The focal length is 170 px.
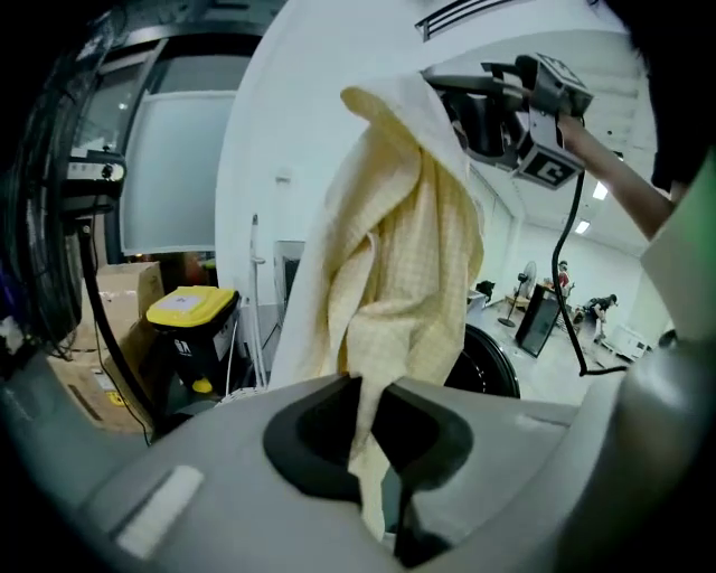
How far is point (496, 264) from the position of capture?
346.1 centimetres

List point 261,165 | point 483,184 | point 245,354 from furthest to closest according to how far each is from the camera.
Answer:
point 483,184, point 245,354, point 261,165

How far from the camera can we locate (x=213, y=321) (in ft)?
2.01

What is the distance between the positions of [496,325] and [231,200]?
403.2cm

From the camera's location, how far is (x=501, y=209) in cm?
288.8

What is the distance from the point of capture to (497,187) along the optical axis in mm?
2414

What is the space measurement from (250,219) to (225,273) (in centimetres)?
34.2

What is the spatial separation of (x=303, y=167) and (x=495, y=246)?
407.5 centimetres

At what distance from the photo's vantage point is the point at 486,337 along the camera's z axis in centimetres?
39.4

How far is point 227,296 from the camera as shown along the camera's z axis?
78.1 centimetres

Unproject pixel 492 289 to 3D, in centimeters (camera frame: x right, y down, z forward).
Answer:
(329.0, -0.5, 356.3)

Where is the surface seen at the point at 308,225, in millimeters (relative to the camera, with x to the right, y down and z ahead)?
(-330, -408, 1012)

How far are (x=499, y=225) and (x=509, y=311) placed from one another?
204.8cm

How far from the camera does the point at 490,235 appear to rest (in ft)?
9.38

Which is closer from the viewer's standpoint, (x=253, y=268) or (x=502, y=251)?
(x=253, y=268)

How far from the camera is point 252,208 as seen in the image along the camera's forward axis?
80.9 cm

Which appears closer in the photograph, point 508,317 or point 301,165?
point 301,165
